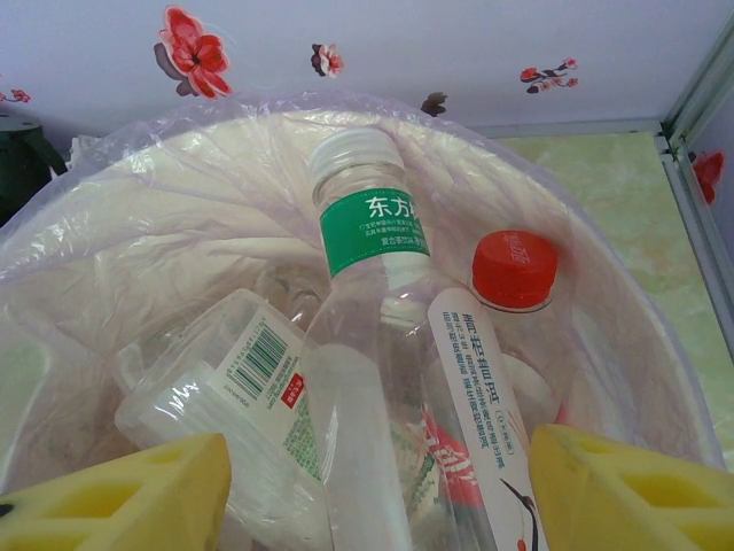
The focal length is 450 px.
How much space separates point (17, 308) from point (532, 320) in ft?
0.69

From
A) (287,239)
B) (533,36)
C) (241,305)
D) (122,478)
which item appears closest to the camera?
(122,478)

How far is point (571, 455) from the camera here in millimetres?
73

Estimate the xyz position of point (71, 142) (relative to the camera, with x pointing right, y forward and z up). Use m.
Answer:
(-0.438, 0.648, 0.196)

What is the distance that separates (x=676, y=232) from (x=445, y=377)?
1.539 feet

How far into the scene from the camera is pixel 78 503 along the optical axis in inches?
2.50

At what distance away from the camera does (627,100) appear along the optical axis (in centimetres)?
55.2

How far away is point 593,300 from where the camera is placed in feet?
0.54

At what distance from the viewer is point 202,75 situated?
21.40 inches

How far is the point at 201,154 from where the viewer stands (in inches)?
7.82

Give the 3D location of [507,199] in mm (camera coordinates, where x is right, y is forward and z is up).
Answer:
(54, 176, 31)

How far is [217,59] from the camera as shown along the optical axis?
1.720 ft

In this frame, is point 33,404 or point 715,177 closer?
point 33,404

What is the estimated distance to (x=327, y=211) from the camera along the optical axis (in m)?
0.17

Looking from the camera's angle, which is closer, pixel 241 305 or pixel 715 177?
pixel 241 305

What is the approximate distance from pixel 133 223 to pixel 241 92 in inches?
16.55

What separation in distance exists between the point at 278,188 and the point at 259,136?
0.090ft

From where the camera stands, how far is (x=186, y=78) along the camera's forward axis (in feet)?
1.80

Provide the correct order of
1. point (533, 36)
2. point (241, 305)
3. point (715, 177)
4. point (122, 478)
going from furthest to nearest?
point (715, 177)
point (533, 36)
point (241, 305)
point (122, 478)

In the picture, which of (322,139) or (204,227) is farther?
(204,227)

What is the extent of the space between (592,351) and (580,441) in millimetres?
114

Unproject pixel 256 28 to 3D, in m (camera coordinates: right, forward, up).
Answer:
(-0.126, 0.489, 0.274)

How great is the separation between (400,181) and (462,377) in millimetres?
82
